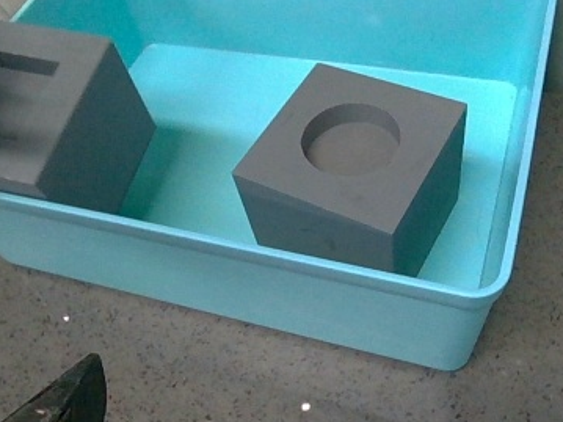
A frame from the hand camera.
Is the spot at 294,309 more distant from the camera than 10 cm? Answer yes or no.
Yes
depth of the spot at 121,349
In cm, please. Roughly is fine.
The camera is 36 cm from the spot at 121,349.
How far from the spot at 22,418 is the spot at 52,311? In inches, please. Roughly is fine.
I'd say 13 in.
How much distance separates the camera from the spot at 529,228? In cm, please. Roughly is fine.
The camera is 36 cm from the spot at 529,228.
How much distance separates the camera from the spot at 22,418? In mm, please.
It's about 80 mm away.
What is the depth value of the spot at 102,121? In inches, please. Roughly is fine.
Depth: 14 in.
